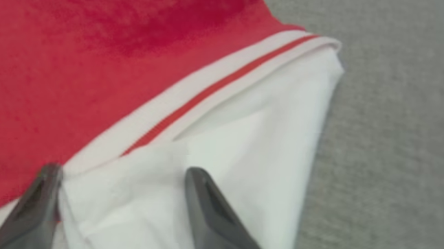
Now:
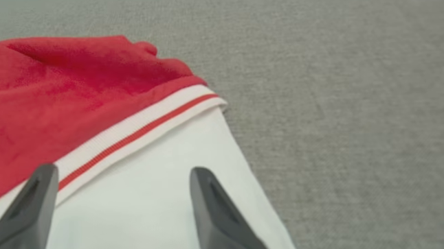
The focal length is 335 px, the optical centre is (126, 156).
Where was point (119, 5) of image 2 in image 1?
out of view
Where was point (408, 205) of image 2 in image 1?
out of view
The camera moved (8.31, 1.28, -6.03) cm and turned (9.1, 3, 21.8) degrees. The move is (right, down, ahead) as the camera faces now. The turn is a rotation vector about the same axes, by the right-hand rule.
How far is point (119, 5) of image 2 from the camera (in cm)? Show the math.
Match in image 1: out of view, so can't triangulate
Estimated depth ≈ 25.8 cm
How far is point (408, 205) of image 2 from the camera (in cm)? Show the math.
Match in image 1: out of view, so can't triangulate
Estimated depth ≈ 10.4 cm
